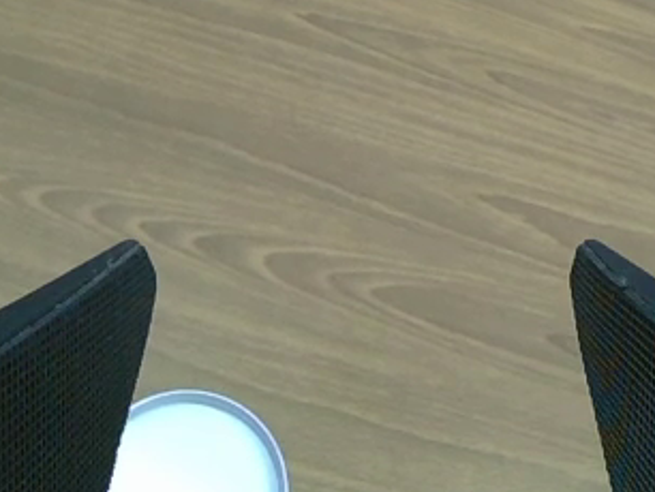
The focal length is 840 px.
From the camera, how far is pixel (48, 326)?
11.2 cm
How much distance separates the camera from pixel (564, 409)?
42.1 cm
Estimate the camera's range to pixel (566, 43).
54.4 cm
